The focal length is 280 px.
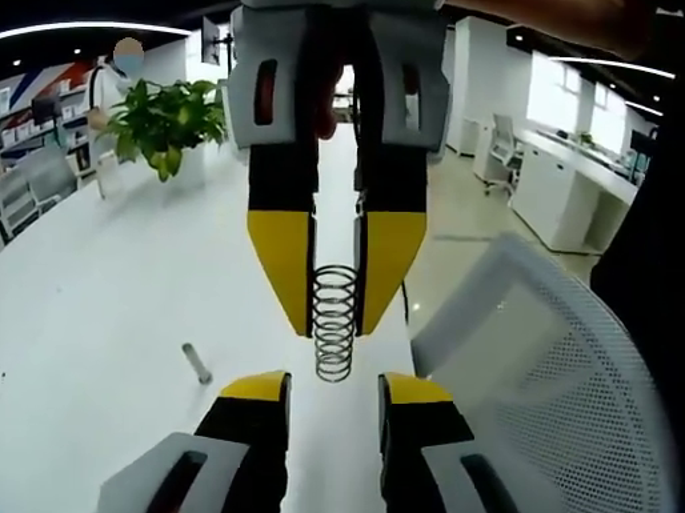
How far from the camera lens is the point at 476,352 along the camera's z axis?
0.831 feet

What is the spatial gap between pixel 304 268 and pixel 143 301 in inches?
14.86

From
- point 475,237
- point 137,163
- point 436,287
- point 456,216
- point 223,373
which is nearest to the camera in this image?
point 223,373

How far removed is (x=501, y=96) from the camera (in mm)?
3834

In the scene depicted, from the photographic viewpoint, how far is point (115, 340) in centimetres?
27.2

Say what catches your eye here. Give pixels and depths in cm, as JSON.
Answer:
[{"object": "spring", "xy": [336, 320], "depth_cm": 10.5}]

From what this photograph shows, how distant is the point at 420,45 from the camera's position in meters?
0.08

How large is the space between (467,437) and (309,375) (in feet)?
0.77

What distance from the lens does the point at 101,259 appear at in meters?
0.41

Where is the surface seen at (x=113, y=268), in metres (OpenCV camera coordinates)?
(-0.418, 0.027, 0.392)

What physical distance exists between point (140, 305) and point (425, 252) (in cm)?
179.0

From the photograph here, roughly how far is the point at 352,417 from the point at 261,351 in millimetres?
125

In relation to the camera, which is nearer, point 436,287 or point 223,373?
point 223,373

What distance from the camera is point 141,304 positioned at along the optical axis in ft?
1.09

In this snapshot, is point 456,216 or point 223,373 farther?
point 456,216

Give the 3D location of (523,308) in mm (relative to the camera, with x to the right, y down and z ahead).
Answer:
(160, 48, 211)

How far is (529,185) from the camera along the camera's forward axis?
209.8 cm

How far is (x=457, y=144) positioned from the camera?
164.92 inches
